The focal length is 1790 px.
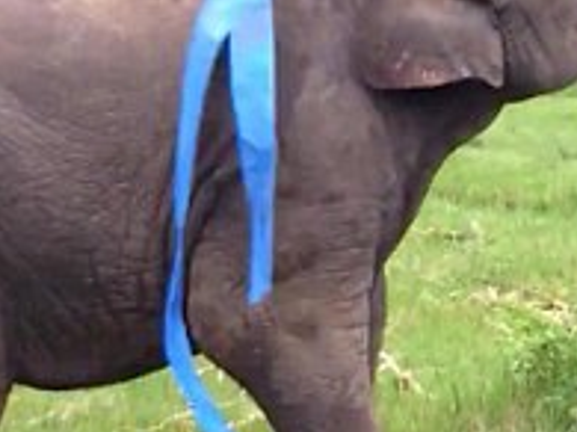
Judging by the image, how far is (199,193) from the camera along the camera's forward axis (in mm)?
4685

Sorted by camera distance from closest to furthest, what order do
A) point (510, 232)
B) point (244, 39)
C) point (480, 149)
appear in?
point (244, 39) → point (510, 232) → point (480, 149)

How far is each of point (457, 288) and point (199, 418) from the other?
478cm

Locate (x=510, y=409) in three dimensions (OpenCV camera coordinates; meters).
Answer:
(0.76, 0.67, 6.14)

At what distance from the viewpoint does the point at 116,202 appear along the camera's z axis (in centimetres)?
466

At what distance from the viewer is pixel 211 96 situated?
467 cm

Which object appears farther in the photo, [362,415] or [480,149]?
[480,149]

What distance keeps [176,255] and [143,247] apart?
0.10m

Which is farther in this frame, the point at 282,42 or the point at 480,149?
the point at 480,149

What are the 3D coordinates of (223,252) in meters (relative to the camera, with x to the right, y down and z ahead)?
(-0.17, 0.10, 4.68)

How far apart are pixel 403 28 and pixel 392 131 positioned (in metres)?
0.29

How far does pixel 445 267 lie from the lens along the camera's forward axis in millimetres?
9853

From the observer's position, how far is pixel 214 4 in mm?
4622

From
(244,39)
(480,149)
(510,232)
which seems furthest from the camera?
(480,149)

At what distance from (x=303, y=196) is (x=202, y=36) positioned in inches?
19.2

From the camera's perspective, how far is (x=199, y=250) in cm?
471

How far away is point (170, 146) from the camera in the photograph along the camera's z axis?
15.3ft

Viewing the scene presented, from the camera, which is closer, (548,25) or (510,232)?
(548,25)

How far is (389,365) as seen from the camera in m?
7.07

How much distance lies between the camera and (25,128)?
4.58 m

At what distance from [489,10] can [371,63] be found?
0.42 meters

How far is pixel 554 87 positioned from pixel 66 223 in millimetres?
1436

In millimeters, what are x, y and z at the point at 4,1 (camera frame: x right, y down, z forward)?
(-737, -557, 4676)
